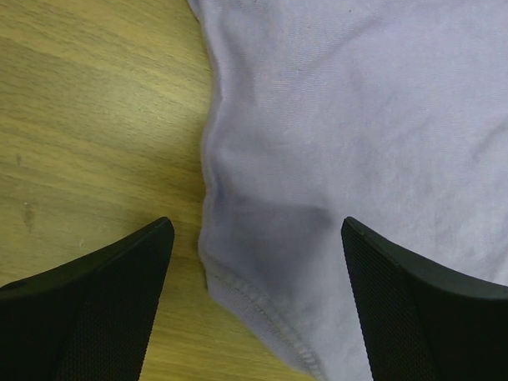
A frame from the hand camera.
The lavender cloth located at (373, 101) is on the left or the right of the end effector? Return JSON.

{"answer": "right"}

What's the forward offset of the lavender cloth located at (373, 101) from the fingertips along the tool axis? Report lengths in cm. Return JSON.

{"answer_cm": 5.2}

